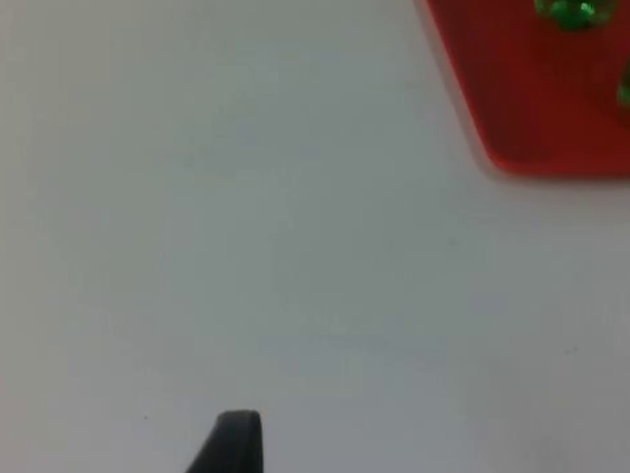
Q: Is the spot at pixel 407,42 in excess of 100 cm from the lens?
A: Nope.
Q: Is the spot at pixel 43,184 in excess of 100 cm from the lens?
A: Nope.
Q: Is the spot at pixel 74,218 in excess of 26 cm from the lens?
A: Yep.
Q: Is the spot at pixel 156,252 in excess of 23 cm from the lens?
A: Yep.
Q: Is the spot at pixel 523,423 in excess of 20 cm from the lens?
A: Yep.
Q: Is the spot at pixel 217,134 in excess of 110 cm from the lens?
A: Nope.
